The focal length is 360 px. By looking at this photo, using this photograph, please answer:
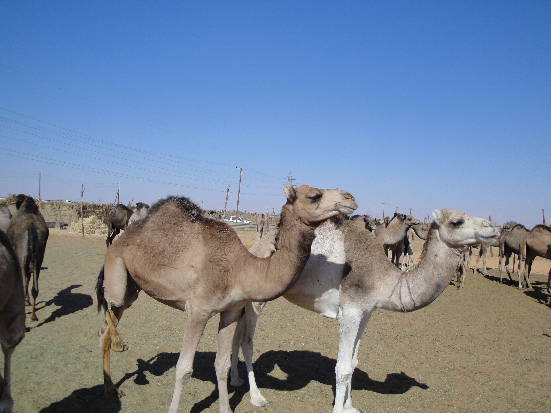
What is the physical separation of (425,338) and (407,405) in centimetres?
358

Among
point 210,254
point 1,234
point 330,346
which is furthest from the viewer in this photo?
point 330,346

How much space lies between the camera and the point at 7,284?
265 centimetres

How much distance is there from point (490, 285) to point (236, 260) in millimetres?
15355

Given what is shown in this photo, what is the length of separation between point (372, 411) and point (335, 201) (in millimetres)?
3329

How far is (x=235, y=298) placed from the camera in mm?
3831

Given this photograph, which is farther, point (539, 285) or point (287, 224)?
point (539, 285)

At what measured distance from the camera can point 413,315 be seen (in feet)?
33.7

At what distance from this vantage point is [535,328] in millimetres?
9447

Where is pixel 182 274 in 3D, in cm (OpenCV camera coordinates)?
(-102, 75, 398)

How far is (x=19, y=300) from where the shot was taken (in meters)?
3.06

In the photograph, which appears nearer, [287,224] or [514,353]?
[287,224]

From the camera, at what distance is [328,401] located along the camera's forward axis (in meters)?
5.07

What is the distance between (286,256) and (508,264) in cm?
1844

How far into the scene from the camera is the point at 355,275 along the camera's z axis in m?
4.43

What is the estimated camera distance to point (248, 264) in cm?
386

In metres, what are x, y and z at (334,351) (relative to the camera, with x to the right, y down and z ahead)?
(1.19, 2.93, 7.20)

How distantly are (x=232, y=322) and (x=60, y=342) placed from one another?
408 centimetres

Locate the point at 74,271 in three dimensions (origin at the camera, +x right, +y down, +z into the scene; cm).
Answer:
(-731, 239, 1311)

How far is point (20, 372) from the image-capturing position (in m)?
5.00

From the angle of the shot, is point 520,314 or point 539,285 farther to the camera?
point 539,285

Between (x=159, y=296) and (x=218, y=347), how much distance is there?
0.92m

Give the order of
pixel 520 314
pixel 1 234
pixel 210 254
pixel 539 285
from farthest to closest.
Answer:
1. pixel 539 285
2. pixel 520 314
3. pixel 210 254
4. pixel 1 234
